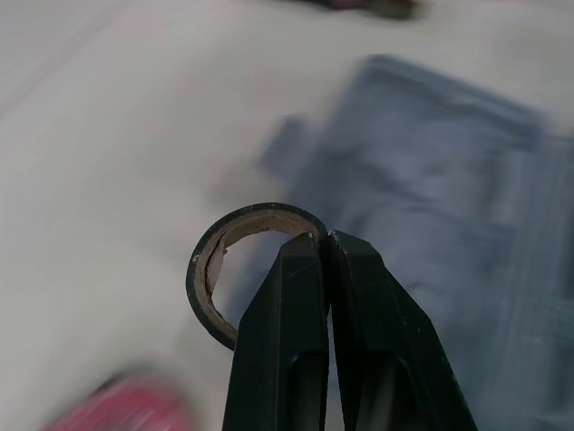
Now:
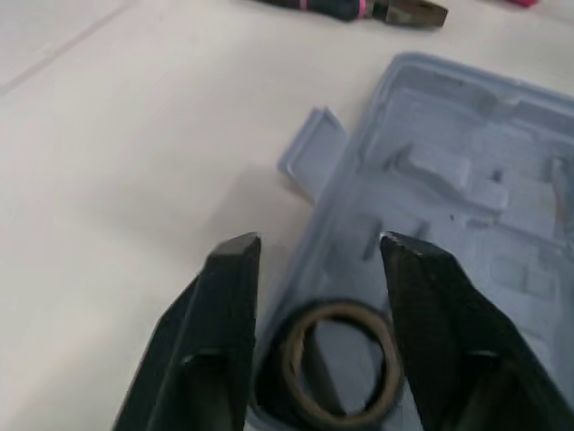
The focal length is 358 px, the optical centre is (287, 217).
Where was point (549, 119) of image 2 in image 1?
[492, 120]
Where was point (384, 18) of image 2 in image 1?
[368, 7]
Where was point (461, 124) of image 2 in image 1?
[416, 122]
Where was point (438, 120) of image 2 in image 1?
[397, 117]
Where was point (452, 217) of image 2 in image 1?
[390, 205]
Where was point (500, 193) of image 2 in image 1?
[433, 187]
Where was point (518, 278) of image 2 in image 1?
[433, 256]
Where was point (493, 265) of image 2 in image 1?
[416, 245]
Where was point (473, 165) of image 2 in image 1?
[419, 160]
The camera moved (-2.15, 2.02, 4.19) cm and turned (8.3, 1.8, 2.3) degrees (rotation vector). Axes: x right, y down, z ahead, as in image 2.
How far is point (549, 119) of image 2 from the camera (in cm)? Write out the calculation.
In image 1: (492, 120)
Lens distortion: small
Corrected for the turn = (492, 120) rotated by (-8.3, -1.8, -2.3) degrees = (469, 168)
Disparity in x = 469 - 549 = -80 px
Pixels from centre = 469 - 287 = 182 px
Depth = (focal length * move right - pixels from centre * move ahead) / disparity = (358 * (-2.15) - 182 * 4.19) / (-80) = (-769.7 - 762.58) / (-80) = -1532.28 / (-80) = 19.2 cm
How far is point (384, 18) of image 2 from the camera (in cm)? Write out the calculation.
In image 1: (368, 7)
Lens distortion: small
Corrected for the turn = (368, 7) rotated by (-8.3, -1.8, -2.3) degrees = (344, 70)
Disparity in y = 70 - 18 = 52 px
Pixels from centre = 70 - 217 = -147 px
Depth = (focal length * move down - pixels from centre * move ahead) / disparity = (358 * 2.02 - (-147) * 4.19) / 52 = (723.16 - (-615.93)) / 52 = 1339.09 / 52 = 25.8 cm
